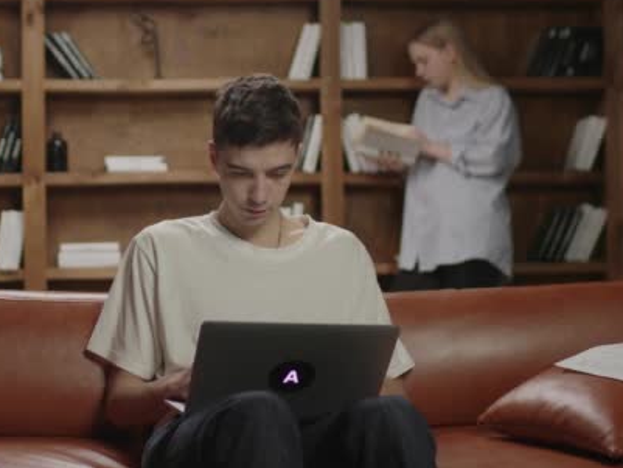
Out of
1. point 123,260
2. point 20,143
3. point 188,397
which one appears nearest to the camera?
point 188,397

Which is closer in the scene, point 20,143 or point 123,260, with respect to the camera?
point 123,260

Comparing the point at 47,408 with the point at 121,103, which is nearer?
the point at 47,408

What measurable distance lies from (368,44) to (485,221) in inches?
41.3

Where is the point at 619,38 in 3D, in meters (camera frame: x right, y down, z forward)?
(1.29, -0.82, 4.63)

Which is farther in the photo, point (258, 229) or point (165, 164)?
point (165, 164)

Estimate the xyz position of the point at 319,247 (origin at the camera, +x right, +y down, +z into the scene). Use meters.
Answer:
(0.01, 0.03, 2.03)

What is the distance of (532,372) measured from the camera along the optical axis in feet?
7.58

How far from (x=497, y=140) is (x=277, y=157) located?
2.53 m

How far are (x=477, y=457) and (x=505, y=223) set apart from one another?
8.13 feet

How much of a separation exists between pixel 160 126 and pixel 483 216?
4.73 feet

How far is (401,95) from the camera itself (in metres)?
4.76

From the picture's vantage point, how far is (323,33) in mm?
4477

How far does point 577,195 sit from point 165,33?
197 cm

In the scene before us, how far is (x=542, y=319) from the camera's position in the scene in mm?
2363

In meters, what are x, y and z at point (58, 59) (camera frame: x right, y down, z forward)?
(-1.04, -0.72, 4.39)

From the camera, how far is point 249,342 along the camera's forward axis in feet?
5.12

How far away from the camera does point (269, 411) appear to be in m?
1.50

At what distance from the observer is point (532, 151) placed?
4.90 meters

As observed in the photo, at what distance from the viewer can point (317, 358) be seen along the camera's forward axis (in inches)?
64.3

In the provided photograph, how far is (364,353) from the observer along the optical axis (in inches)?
65.5

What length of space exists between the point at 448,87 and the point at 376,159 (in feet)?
1.33

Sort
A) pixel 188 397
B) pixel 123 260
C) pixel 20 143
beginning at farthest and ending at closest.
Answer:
1. pixel 20 143
2. pixel 123 260
3. pixel 188 397
